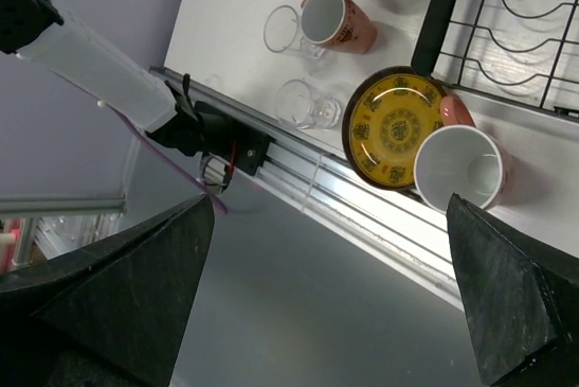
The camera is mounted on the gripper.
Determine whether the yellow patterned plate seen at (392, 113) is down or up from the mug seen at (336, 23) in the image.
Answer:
Down.
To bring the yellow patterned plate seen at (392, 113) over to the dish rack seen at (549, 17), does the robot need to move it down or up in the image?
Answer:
Up.
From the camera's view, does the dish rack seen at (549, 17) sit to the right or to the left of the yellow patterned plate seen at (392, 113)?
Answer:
Right.
